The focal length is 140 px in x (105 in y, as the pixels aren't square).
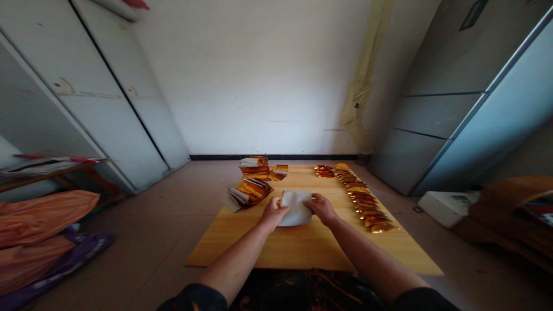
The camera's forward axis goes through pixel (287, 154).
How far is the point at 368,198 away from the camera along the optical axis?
1.784 ft

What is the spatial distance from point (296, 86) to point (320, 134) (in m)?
0.797

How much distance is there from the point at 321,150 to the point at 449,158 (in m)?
1.188

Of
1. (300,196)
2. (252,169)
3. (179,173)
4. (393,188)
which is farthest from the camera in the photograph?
(179,173)

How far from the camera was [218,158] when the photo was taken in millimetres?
1984

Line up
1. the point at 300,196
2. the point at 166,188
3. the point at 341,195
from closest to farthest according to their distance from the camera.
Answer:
1. the point at 300,196
2. the point at 341,195
3. the point at 166,188

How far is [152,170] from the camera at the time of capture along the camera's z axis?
1.408 metres

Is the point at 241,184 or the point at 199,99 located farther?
the point at 199,99

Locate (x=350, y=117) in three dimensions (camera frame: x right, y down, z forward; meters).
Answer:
(0.788, -0.603, 1.691)

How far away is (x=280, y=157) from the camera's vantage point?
201.2 centimetres

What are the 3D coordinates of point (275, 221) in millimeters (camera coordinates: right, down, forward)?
(-32, 239, 363)

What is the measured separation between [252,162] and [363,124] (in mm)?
1671

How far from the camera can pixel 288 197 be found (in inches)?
18.40

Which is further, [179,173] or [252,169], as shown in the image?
[179,173]

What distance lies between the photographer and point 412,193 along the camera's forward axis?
3.984ft

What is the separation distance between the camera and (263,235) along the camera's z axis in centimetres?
32.6

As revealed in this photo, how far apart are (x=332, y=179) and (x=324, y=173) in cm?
7.6

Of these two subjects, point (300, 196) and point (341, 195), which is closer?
point (300, 196)

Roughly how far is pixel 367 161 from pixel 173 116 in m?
2.509

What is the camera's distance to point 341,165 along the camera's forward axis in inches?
32.28

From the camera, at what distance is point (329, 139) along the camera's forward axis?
1.867m

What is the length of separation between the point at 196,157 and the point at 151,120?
2.673 feet

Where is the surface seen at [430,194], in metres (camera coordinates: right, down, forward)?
(1.145, 0.436, 1.084)
